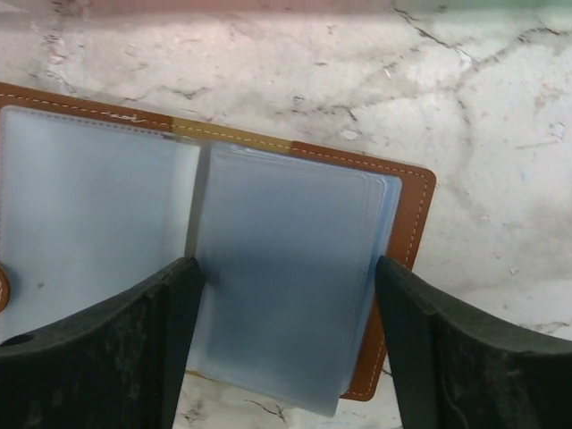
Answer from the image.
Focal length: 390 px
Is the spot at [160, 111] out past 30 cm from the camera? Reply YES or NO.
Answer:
NO
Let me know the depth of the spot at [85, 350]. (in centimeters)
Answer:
Looks like 7.3 cm.
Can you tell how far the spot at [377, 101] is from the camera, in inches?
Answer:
Maybe 5.6 in.
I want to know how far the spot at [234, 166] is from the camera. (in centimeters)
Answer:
14.0 cm.
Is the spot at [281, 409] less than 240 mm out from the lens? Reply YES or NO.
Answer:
YES
